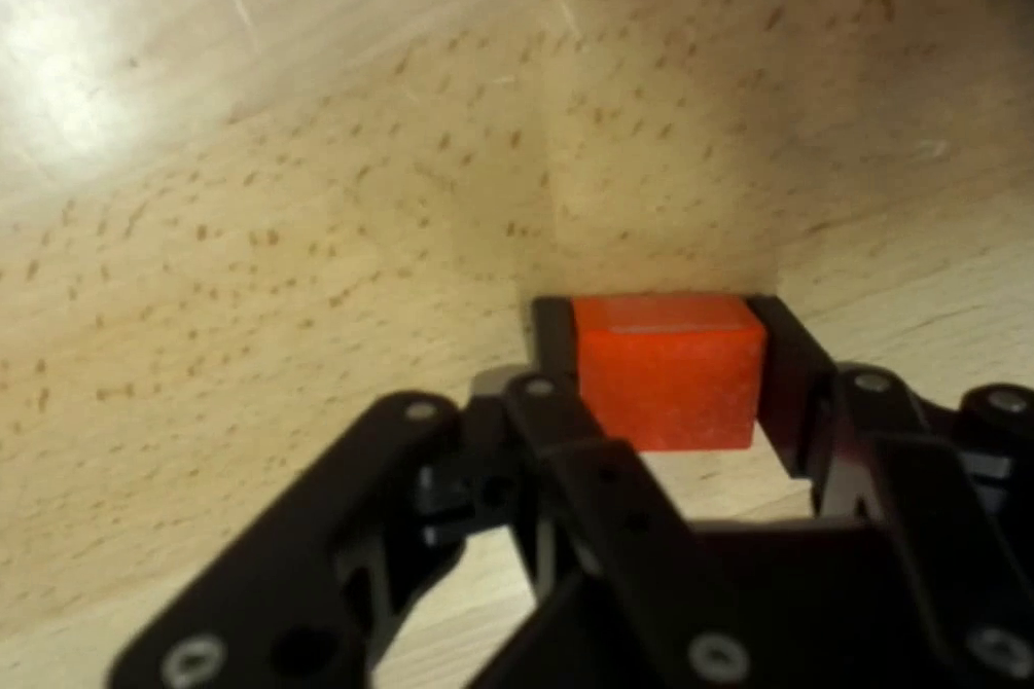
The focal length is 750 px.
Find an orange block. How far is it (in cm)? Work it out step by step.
Position in the image: (671, 348)
Edges: (669, 294), (669, 449)
Size in pixels = 449 - 294 = 155 px
Physical size ≈ 3.2 cm
Distance = focal length × physical size / size in pixels = 750 × 3.2 / 155 = 15.5 cm
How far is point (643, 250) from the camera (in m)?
0.157
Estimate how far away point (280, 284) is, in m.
0.156
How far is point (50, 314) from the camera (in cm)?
15.6
